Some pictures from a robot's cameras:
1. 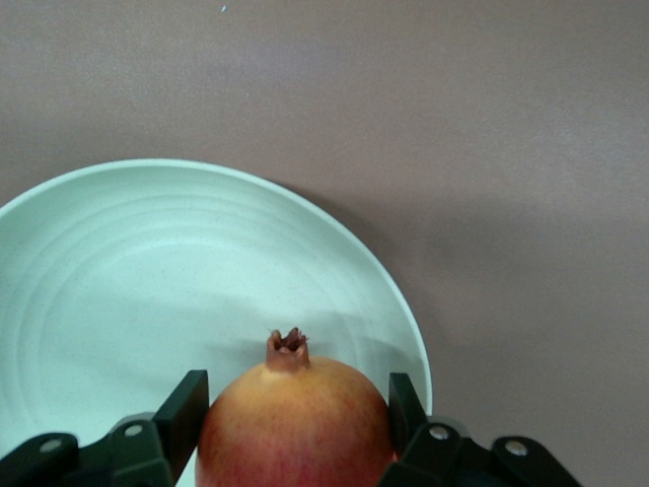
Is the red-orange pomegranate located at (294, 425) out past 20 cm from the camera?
No
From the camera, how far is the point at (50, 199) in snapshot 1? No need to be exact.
16 cm
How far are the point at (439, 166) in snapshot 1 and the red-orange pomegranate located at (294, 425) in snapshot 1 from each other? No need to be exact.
13 cm
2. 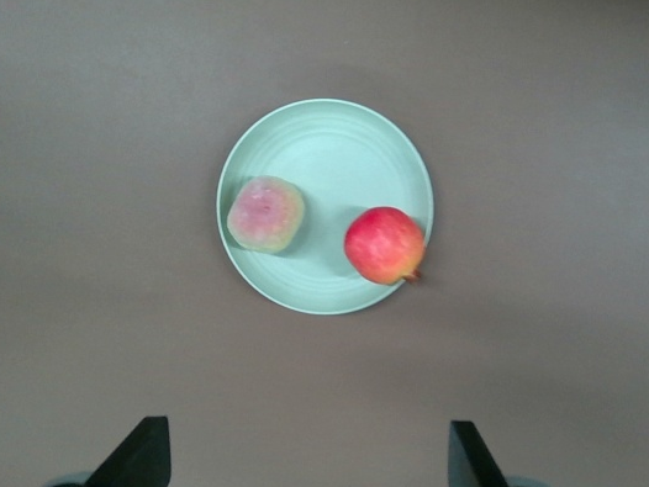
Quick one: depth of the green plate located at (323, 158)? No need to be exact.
52 cm
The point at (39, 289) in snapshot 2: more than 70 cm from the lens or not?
No
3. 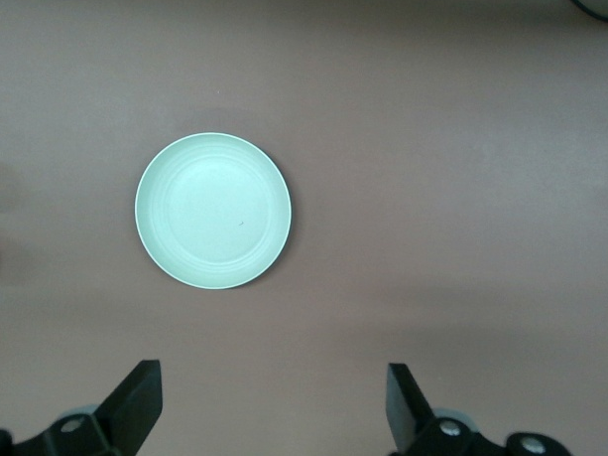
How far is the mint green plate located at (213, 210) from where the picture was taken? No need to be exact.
57 cm
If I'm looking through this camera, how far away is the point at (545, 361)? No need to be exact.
59 cm
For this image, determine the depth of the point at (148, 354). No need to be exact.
60 cm
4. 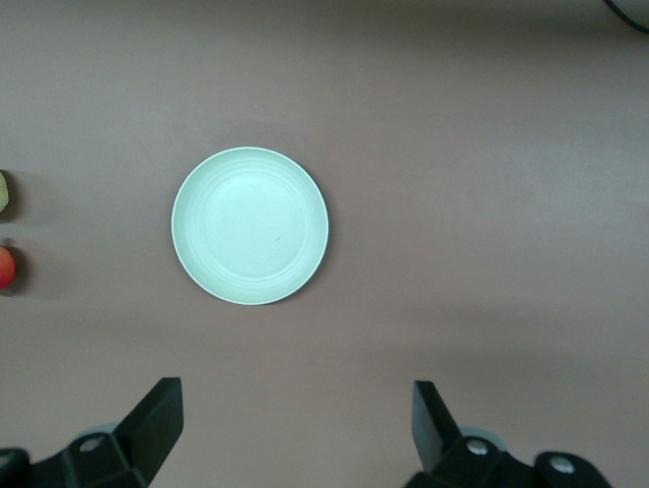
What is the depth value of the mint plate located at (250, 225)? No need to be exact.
58 cm
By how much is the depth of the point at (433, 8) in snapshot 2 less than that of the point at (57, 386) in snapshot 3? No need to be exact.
11 cm
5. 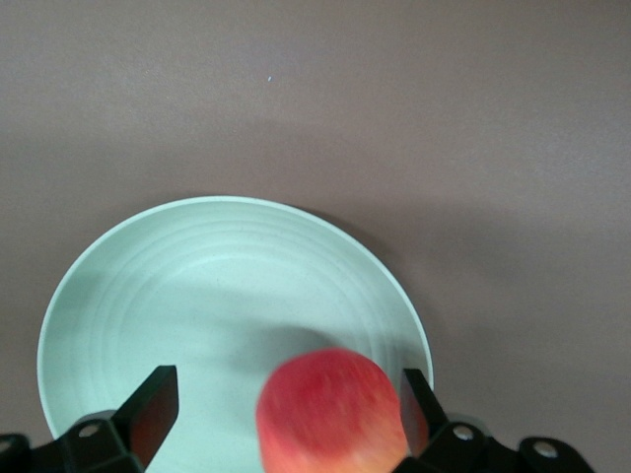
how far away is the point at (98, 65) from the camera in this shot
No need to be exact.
21 cm
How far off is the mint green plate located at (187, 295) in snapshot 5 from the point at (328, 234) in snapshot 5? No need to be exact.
9 cm
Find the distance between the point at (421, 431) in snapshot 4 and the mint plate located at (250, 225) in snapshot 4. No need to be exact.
48 cm
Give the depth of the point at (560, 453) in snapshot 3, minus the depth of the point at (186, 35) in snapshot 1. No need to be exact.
-7 cm
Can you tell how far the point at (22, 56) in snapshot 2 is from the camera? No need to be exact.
53 cm
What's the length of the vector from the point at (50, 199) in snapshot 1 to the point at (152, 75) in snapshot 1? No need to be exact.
7 cm
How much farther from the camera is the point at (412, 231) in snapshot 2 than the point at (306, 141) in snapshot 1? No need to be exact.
28 cm
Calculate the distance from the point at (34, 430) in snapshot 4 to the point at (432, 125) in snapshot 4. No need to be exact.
78 cm
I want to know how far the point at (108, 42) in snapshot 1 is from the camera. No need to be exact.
17 cm
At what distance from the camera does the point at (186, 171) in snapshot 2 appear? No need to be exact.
53 cm
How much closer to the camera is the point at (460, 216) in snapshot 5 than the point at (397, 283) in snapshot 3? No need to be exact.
36 cm
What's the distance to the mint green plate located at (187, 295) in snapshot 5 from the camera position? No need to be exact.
23 cm
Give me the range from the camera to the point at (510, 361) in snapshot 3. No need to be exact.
59 cm
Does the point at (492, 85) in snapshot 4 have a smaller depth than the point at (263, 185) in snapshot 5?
No
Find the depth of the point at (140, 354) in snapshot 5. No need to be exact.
23 cm
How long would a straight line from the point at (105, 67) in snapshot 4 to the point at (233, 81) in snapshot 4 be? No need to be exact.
19 cm
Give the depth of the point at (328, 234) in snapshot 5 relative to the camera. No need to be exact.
20 cm
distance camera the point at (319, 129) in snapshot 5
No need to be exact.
21 cm
